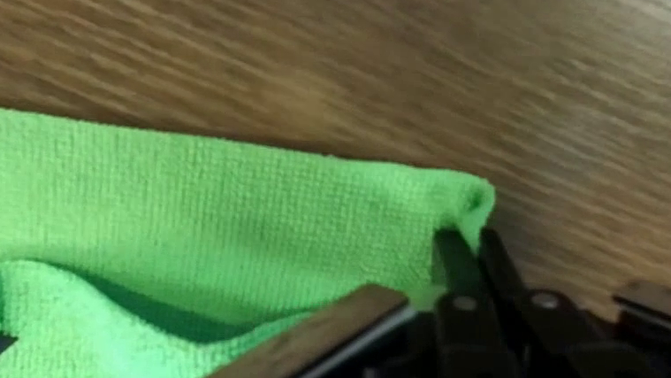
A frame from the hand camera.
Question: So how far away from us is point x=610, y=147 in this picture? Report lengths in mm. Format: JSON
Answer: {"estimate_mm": 155}

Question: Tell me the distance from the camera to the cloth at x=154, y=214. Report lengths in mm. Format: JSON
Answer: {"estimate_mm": 164}

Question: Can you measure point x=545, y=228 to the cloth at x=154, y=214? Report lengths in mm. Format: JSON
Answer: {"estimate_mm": 99}

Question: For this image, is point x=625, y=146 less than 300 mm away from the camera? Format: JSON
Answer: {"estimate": true}

